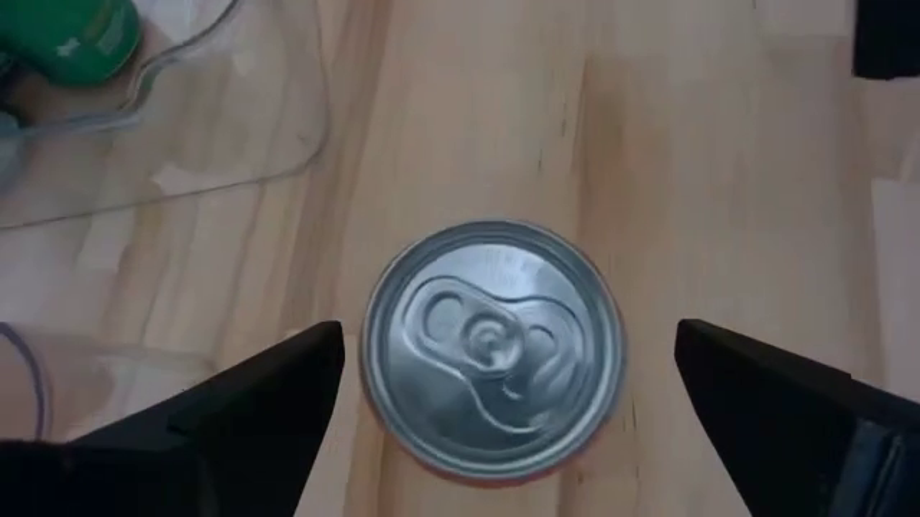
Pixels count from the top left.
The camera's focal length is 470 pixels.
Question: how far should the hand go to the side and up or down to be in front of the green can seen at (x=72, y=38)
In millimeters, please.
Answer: left by 205mm and up by 82mm

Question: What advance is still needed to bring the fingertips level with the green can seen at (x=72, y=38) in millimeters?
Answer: around 156mm

